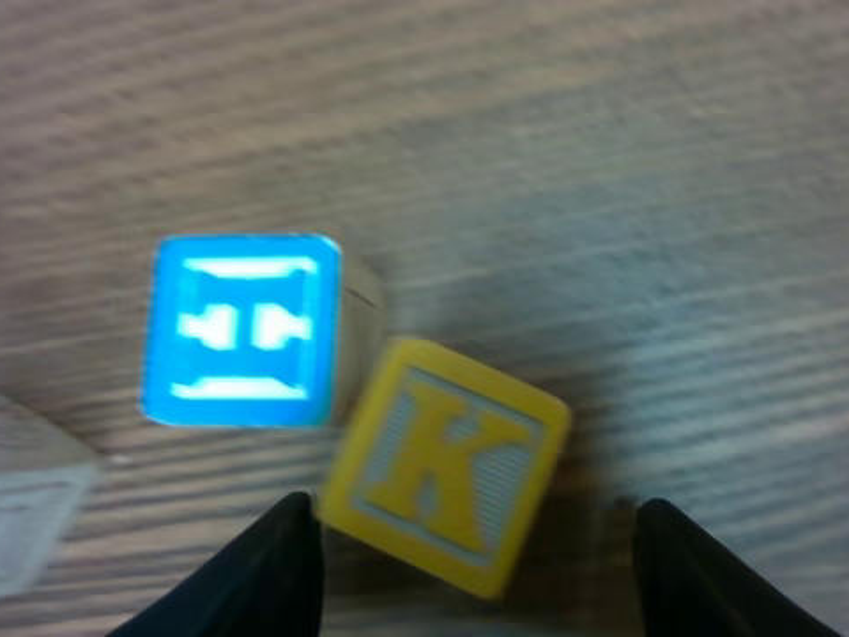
In the camera image, the soccer-ball block located at x=15, y=468 is present on which side of the yellow cube located at x=439, y=478: left or right? left
Dragging a cursor across the photo from the right edge to the left edge, which would it pass first, the yellow cube located at x=439, y=478 or the soccer-ball block located at x=15, y=468? the yellow cube
